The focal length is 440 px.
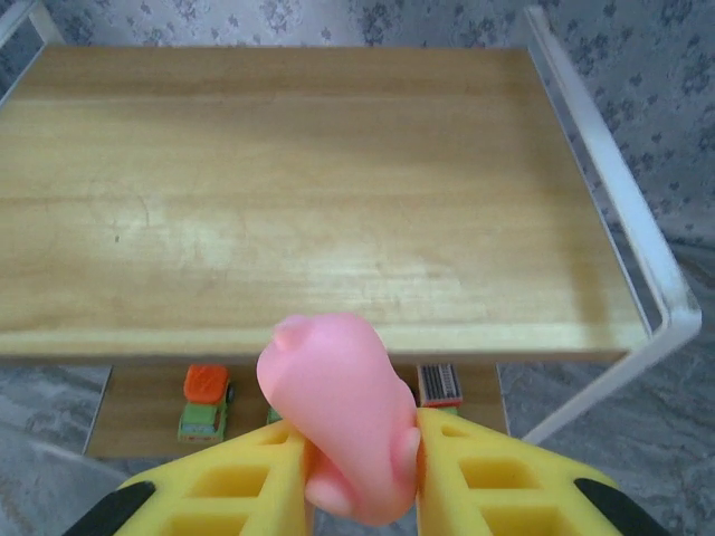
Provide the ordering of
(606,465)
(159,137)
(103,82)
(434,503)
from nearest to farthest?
(434,503)
(159,137)
(103,82)
(606,465)

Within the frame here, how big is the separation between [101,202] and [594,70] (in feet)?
1.67

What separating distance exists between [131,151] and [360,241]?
0.400 feet

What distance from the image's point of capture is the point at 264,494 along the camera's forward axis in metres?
0.06

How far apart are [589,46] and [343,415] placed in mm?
526

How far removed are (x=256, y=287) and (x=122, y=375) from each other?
0.725ft

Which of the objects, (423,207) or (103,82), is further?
(103,82)

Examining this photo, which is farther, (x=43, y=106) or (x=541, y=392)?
(x=541, y=392)

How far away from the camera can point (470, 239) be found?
180 millimetres

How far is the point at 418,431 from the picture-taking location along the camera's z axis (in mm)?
81

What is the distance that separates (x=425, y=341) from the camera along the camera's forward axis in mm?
154

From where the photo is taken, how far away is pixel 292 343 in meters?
0.08

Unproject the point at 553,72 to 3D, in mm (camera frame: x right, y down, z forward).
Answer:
(96, -97, 213)

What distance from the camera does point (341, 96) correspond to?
9.24 inches

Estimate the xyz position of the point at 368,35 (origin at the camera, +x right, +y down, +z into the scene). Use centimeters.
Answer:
(1.1, -27.1, 50.3)

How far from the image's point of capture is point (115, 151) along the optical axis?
207 mm

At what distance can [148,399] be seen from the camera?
1.028 feet
